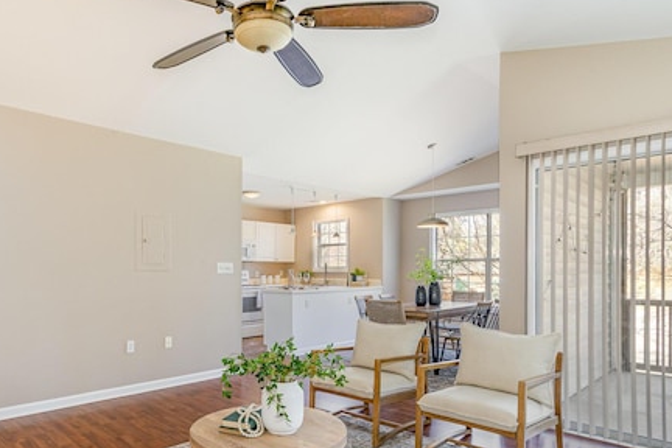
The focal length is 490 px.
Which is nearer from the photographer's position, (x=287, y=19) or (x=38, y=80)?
(x=287, y=19)

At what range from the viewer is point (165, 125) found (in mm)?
4563

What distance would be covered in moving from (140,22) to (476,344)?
3.12m

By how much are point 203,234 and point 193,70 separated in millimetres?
1829

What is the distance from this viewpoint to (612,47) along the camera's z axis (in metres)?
3.82

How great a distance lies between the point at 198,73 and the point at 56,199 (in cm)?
163

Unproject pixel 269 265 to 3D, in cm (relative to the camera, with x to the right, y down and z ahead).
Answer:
(-136, 84, 966)

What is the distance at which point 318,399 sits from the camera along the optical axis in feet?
14.3

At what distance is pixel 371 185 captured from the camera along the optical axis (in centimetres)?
763

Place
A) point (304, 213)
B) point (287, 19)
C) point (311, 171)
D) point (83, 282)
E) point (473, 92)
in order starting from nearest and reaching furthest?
point (287, 19) < point (83, 282) < point (473, 92) < point (311, 171) < point (304, 213)

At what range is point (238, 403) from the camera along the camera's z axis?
4.14 m

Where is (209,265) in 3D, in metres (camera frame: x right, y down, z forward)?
(-1.39, 0.45, 5.16)

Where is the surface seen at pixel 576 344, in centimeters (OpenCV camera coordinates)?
(178, 91, 376)

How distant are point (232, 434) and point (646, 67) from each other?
3665mm

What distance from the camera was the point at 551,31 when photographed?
379 cm

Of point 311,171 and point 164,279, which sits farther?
point 311,171

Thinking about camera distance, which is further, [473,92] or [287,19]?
[473,92]

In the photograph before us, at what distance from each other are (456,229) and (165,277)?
16.8 feet

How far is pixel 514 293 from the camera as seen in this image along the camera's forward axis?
4.11 meters

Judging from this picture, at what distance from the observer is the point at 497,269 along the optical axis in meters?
7.78

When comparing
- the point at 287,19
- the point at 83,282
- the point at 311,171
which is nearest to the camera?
the point at 287,19

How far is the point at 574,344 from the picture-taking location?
13.0 feet

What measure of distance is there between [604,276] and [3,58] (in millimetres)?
4543
